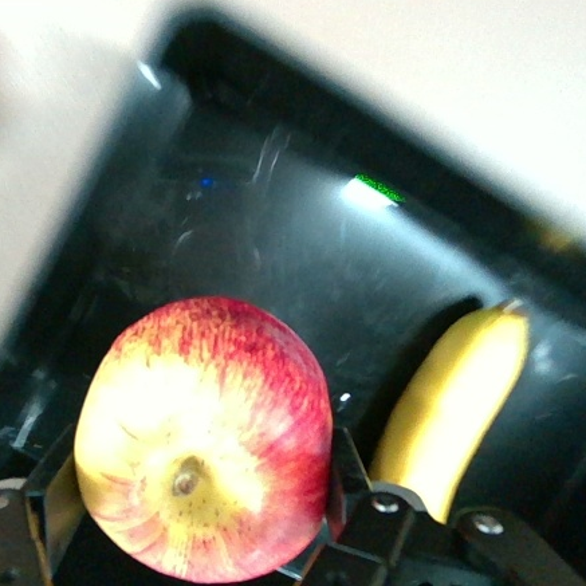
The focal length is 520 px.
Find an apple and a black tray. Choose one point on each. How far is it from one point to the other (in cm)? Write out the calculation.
Apple: at (205, 424), depth ≈ 12.0 cm
Black tray: at (244, 180), depth ≈ 26.0 cm
Gap in the image plane ≈ 8.1 cm
Depth gap = 26.0 − 12.0 = 14.0 cm
Total distance = √(gap in the image plane² + depth gap²) = √(8.1² + 14.0²) = 16.2 cm
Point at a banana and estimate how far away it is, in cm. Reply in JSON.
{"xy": [447, 408], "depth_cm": 24.9}
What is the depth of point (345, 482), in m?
0.13
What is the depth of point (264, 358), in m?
0.13
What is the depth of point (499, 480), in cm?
30.1
